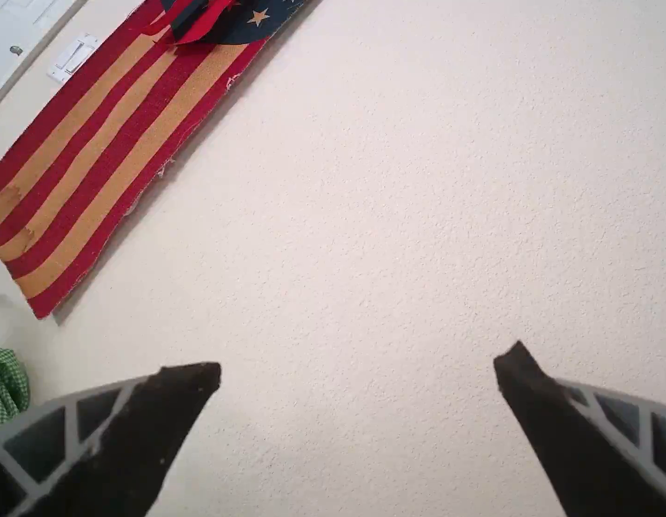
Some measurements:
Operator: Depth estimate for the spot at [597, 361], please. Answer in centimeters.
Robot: 37.0 cm.
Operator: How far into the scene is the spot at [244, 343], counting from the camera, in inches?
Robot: 19.2 in.
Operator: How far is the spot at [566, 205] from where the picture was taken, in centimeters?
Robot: 42.7 cm.
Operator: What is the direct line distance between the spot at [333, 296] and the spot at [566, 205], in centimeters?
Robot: 25.3 cm.
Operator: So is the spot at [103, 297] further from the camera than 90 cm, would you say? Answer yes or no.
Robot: No.
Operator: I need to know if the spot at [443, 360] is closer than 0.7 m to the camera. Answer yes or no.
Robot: Yes.
